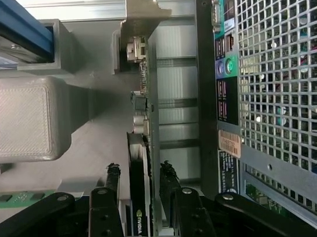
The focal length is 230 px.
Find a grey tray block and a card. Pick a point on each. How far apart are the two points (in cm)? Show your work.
Grey tray block: at (17, 116), depth ≈ 7.3 cm
Card: at (145, 113), depth ≈ 14.3 cm
Gap across the image ≈ 4.6 cm
Depth gap = 14.3 − 7.3 = 7.0 cm
Total distance = √(gap across the image² + depth gap²) = √(4.6² + 7.0²) = 8.4 cm
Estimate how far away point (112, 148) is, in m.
0.22
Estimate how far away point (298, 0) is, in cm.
10.6
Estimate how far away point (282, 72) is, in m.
0.12
